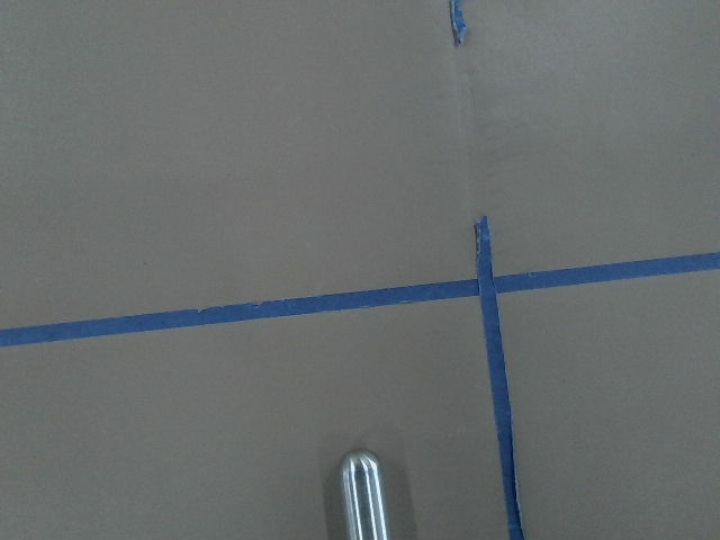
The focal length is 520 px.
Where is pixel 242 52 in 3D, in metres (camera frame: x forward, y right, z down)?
(0.313, -0.071, -0.132)

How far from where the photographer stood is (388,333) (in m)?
0.30

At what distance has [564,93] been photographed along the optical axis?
0.32 meters

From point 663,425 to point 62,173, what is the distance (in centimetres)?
37.8

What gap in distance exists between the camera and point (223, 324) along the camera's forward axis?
0.987 ft

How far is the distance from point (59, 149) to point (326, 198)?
0.16m

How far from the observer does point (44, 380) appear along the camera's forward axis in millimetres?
297

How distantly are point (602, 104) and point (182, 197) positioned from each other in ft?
0.84

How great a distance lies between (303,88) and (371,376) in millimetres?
175

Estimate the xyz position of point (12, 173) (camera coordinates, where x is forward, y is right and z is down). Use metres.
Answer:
(0.305, -0.204, -0.058)

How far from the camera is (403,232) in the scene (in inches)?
12.07

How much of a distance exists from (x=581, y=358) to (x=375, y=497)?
141 millimetres

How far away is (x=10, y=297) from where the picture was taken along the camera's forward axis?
30.0 centimetres

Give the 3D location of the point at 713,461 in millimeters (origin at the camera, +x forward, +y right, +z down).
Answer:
(300, 204, 109)

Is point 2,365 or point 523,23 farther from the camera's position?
point 523,23

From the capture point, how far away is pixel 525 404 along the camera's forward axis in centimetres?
30.0

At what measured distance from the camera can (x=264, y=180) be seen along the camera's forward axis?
307mm

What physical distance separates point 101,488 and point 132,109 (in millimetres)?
219

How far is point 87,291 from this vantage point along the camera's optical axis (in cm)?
30.1
